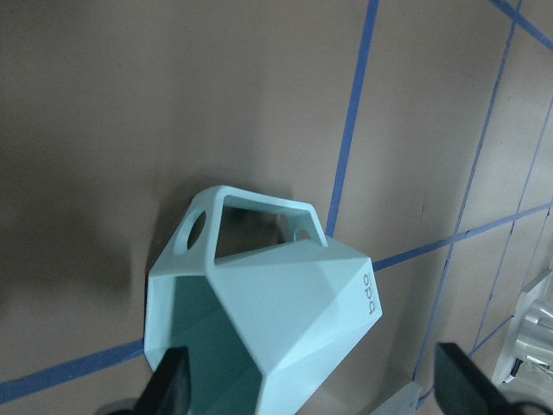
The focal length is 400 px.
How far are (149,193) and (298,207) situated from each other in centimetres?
7.9

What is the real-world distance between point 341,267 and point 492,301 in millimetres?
592

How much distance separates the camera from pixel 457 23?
316 millimetres

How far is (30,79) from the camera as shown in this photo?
0.425 feet

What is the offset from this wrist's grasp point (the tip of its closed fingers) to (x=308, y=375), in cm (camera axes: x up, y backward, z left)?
(-1.0, -0.2, 0.1)

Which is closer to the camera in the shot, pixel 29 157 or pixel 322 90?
pixel 29 157

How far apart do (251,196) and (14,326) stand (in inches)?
4.22

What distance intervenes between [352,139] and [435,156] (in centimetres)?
13.0

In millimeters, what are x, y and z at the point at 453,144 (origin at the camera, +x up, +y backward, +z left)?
(61, -377, -164)

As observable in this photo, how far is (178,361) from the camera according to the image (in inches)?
5.20

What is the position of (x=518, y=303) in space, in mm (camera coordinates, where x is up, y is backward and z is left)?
(-196, -836, -502)

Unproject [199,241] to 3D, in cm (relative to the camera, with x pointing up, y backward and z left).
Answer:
(-1.3, -16.3, 3.2)

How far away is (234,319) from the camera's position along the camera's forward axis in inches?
5.66

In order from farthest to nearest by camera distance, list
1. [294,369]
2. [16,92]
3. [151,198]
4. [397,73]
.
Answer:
[397,73] > [151,198] > [294,369] > [16,92]

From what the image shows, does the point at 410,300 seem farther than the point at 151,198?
Yes

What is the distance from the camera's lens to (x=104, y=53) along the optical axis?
14.3 centimetres

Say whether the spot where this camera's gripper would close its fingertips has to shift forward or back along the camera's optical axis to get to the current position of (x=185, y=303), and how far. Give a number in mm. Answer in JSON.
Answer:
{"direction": "forward", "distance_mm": 38}

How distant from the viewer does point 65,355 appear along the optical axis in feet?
0.542

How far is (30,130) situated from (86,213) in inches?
1.43

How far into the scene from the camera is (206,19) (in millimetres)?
166

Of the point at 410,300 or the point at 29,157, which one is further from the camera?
the point at 410,300

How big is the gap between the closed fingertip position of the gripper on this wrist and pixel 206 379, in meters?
0.070

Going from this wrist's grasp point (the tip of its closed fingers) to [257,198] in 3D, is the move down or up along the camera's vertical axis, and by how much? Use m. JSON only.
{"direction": "up", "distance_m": 0.063}

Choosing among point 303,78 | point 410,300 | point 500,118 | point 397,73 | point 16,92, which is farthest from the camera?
point 500,118

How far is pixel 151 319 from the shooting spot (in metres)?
0.188

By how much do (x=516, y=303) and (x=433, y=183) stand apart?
622 millimetres

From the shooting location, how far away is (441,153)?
364 mm
